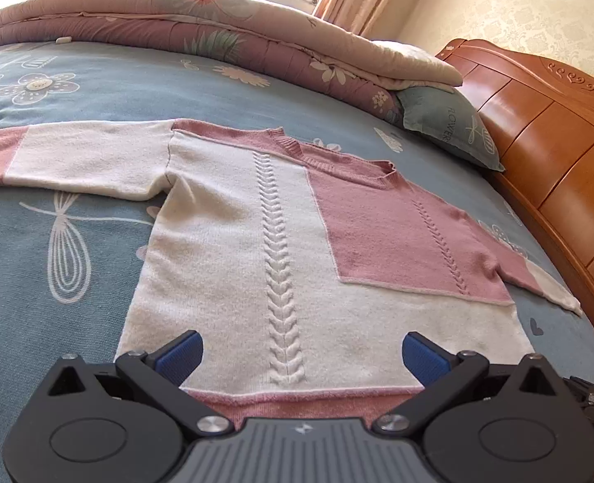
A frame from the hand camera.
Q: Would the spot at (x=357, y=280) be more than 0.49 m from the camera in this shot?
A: no
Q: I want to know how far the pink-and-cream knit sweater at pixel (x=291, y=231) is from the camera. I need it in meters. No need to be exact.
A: 0.27 m
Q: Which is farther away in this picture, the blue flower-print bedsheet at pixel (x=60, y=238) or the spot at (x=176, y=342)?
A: the blue flower-print bedsheet at pixel (x=60, y=238)
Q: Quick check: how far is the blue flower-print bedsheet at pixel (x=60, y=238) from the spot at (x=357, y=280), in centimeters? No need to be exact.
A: 24 cm
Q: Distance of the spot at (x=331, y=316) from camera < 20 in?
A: yes
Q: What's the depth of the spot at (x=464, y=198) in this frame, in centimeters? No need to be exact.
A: 64 cm
